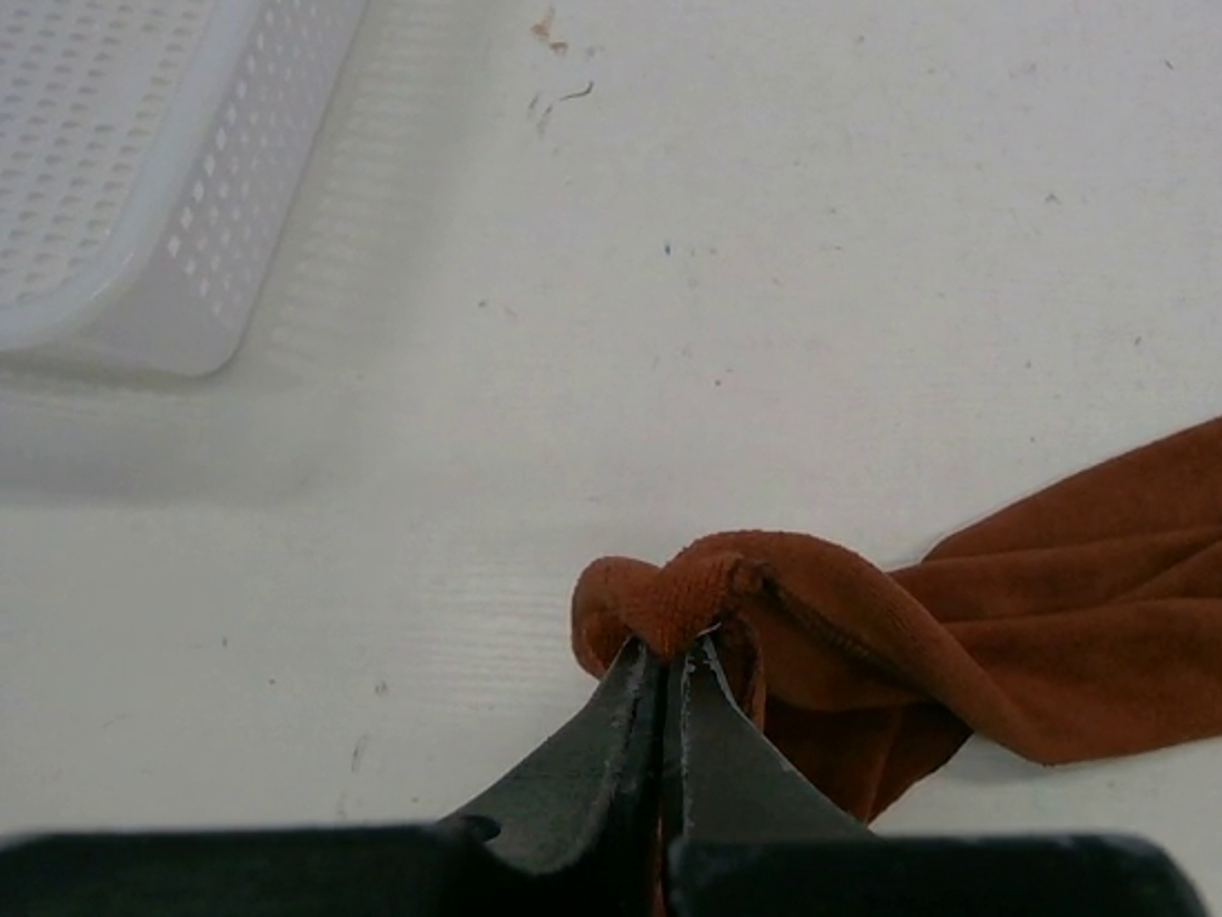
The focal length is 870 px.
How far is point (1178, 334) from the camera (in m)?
0.33
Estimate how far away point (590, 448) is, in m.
0.33
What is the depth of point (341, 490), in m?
0.32
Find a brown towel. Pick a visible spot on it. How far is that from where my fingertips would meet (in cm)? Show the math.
Where the fingertips would meet: pixel (674, 647), depth ≈ 14.8 cm
Brown towel: pixel (1154, 564), depth ≈ 28.6 cm
Ahead = object depth - fingertip depth = 28.6 - 14.8 = 13.8 cm
Right of the fingertips ≈ 15.2 cm
Down from the fingertips ≈ -0.4 cm
Straight-line distance = √(ahead² + right² + down²) = √(13.8² + 15.2² + (-0.4)²) = 20.5 cm
